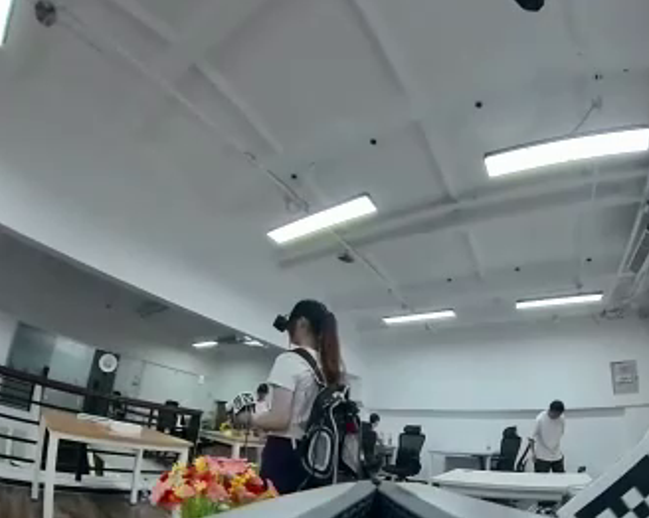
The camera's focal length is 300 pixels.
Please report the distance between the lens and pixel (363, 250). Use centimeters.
404 cm

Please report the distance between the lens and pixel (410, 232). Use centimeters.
355 cm

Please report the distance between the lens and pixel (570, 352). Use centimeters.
369 cm

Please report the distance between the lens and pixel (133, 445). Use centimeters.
155 cm

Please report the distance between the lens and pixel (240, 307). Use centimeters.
398 cm

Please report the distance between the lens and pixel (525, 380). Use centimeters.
393 cm

